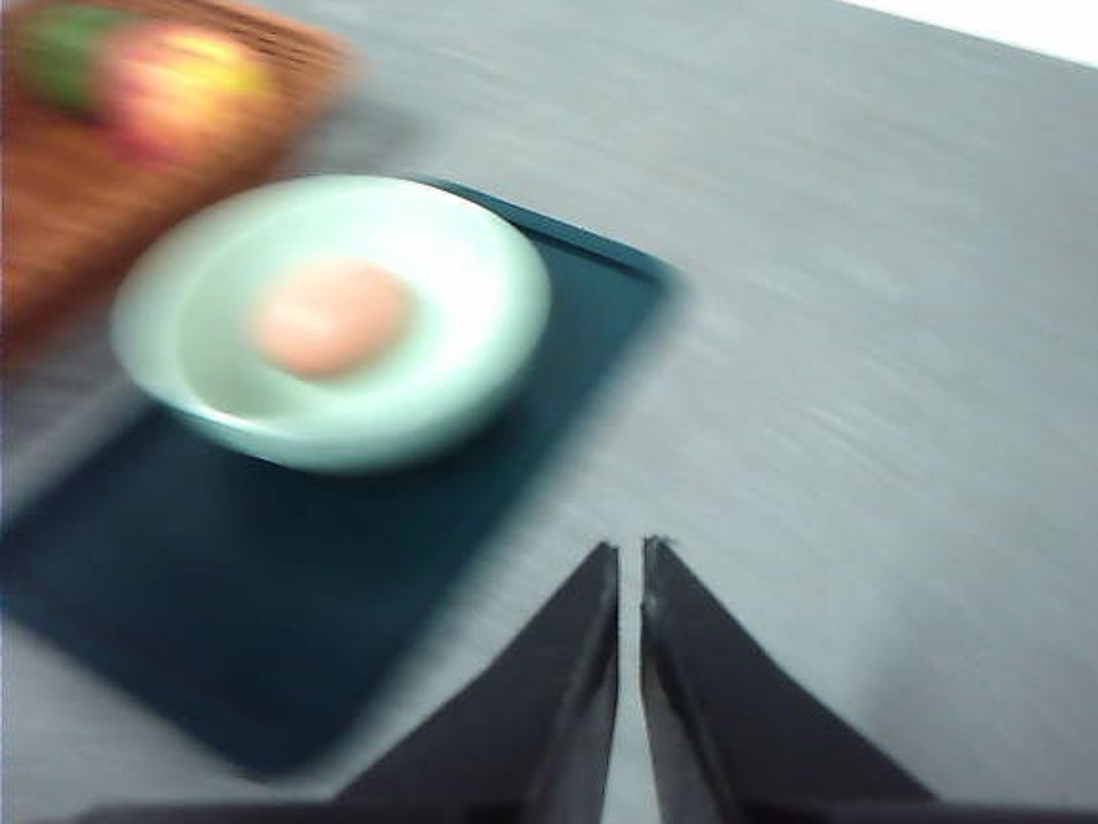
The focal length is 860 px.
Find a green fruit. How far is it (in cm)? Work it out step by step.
Location: (62, 39)
Edge pixels: (44, 100), (84, 5)
Span in pixels = sqrt((84 - 44)**2 + (100 - 5)**2) = 103 px
Actual span ~ 5.2 cm
Depth = focal length * actual span / span in pixels = 860 * 5.2 / 103 = 43.4 cm
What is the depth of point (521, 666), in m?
0.088
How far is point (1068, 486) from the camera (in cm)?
34.8
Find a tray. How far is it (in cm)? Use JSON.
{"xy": [243, 593], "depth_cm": 29.8}
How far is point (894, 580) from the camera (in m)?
0.316
